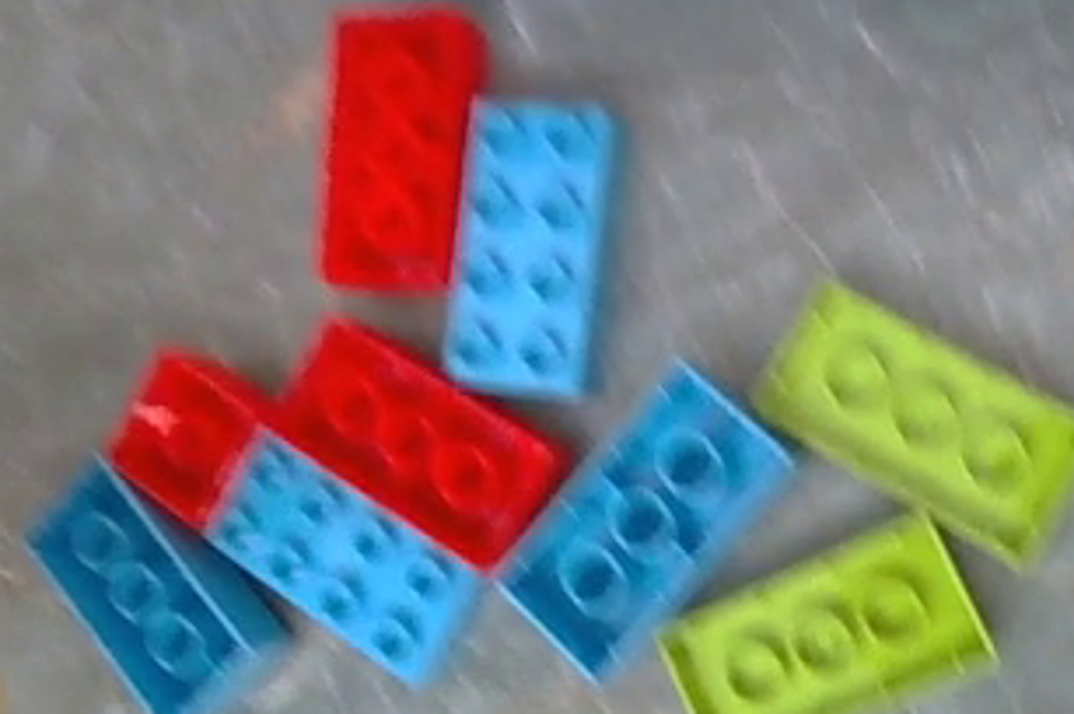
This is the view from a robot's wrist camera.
Assuming the camera doesn't move, which way should the red lego at (x=369, y=411) be pushed sideways so it sits in the horizontal centre of the image?
(1) left
(2) right
-> (2) right
If the robot picked up the studded light blue brick at (x=655, y=509), which horizontal direction would it need to carry it to reach the lime green lego at (x=981, y=453)?
(1) left
(2) right
-> (2) right
Is the lime green lego at (x=981, y=453) narrow enough to grasp if the fingers open to 3 inches?
(1) Yes
(2) No
-> (1) Yes
Is the studded light blue brick at (x=655, y=509) less than 3 inches in width?
(1) No
(2) Yes
-> (2) Yes
